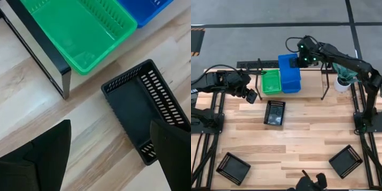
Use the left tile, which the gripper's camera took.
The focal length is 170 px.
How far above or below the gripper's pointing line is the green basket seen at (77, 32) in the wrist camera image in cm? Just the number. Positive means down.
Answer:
-6.0
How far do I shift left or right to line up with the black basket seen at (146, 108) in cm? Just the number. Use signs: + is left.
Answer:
-9.7
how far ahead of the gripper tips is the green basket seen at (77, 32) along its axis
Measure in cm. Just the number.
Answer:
21.8
